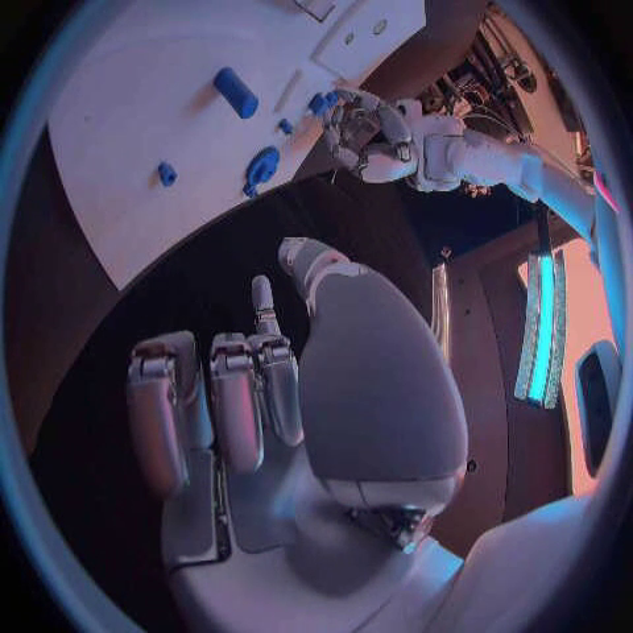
> how much further is the spot at pixel (251, 127) than the spot at pixel (166, 194) from the cam
roughly 2.0 centimeters
> Estimate the true distance between the spot at pixel (271, 162) and the spot at pixel (251, 127).
roughly 8.5 centimeters
> Between the spot at pixel (176, 161) and the spot at pixel (218, 168), how much farther out is the latter?
roughly 6.2 centimeters
> The spot at pixel (271, 162) is how far from the camera?
roughly 23.5 centimeters
> the spot at pixel (166, 218) or the spot at pixel (272, 144) nearer to camera
the spot at pixel (166, 218)
> The spot at pixel (272, 144) and the spot at pixel (166, 194): distance?
roughly 16.2 centimeters
> Estimate how far the spot at pixel (166, 218) lies from the spot at pixel (176, 161) in the physical scene.
roughly 7.7 centimeters
